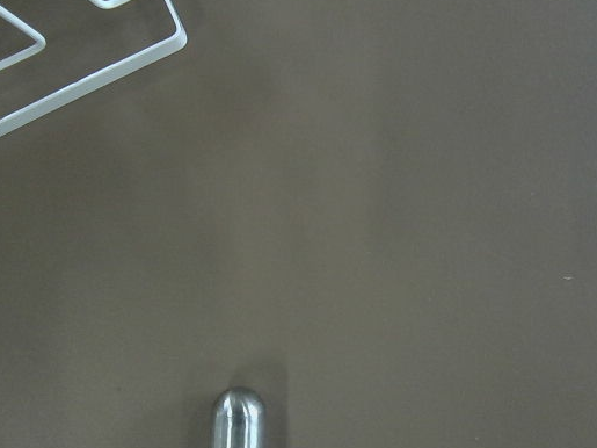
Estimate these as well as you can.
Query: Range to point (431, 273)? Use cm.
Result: 24.9cm
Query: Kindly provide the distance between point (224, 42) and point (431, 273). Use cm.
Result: 14.3cm
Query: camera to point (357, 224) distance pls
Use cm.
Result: 24.9cm
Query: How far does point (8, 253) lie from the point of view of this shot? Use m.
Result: 0.249m
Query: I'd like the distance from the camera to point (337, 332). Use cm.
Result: 24.9cm
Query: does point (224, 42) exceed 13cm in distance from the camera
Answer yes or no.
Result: yes
